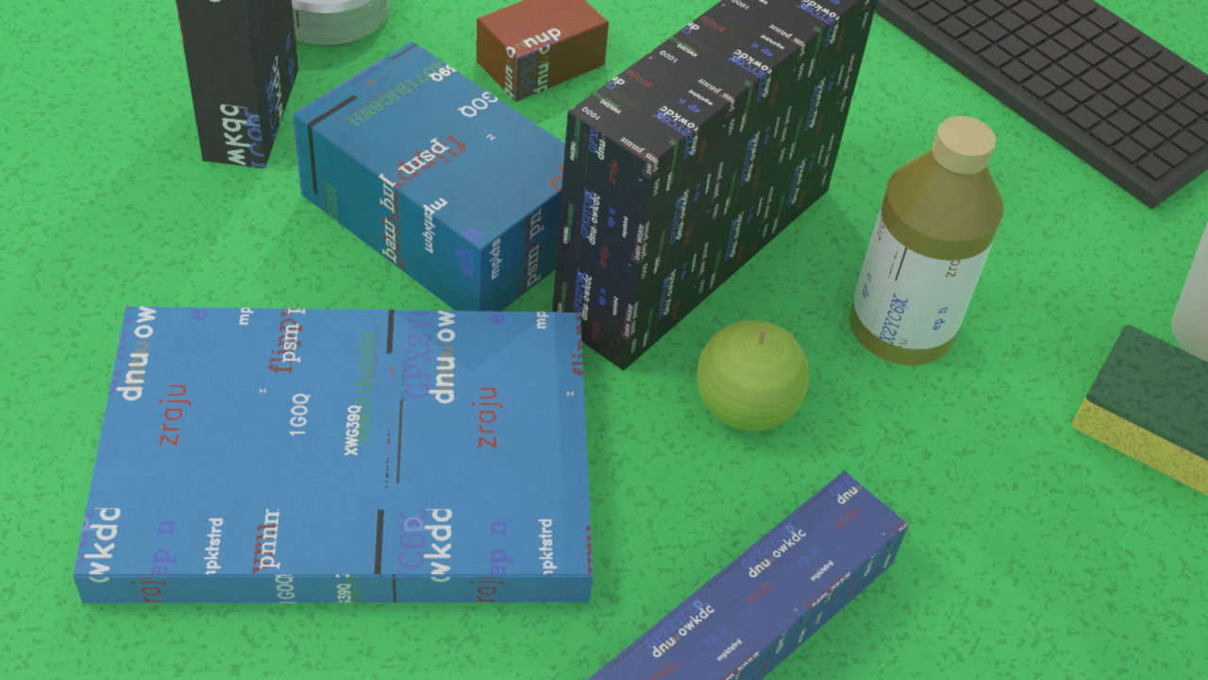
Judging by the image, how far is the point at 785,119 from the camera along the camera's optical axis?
862mm

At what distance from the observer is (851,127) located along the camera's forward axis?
1.028m

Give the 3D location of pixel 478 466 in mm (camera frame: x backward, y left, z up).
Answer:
(-801, 65, -65)

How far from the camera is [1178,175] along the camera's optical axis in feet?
3.285

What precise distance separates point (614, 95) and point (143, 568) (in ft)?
1.073

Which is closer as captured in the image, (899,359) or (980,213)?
(980,213)

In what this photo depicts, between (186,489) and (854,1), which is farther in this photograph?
(854,1)

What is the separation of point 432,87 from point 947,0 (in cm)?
39.4

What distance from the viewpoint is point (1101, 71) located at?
3.476 ft

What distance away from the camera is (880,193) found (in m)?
0.990

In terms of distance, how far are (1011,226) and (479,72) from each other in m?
0.359

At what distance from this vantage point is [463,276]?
87.0 centimetres

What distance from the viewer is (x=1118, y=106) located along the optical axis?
40.87 inches

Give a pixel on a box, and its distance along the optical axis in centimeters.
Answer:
[436,178], 87.3 centimeters

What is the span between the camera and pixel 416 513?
780 mm

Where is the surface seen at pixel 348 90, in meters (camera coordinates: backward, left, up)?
(-0.914, 0.150, 0.147)

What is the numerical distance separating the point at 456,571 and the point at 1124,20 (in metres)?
0.652

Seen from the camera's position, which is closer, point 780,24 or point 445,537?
point 445,537
